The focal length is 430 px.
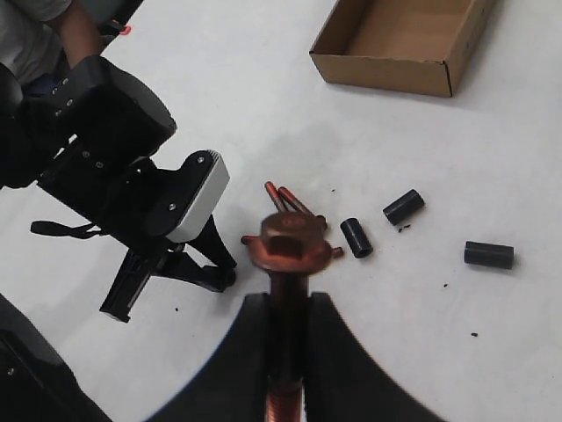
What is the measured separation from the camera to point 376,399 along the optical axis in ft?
0.224

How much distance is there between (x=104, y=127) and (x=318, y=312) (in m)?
0.232

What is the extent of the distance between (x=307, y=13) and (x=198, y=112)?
199 millimetres

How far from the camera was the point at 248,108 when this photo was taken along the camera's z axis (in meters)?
0.550

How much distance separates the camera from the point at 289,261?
0.094 metres

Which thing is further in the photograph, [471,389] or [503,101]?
[503,101]

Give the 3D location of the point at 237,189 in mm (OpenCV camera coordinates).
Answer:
(-56, -3, 496)

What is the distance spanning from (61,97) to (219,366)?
256 mm

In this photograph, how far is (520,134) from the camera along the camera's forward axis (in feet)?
1.277

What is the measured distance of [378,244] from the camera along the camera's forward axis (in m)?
0.396

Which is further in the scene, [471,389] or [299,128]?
[299,128]

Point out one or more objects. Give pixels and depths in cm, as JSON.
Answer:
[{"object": "bolt", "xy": [287, 242], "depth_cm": 9.3}]

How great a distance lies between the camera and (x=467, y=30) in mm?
416

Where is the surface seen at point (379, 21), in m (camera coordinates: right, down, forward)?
(0.111, -0.202, 0.514)

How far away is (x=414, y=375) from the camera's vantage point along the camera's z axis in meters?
0.337

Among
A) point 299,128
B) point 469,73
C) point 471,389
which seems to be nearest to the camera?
point 471,389

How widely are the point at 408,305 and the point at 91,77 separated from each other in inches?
11.49

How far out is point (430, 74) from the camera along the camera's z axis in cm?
41.2
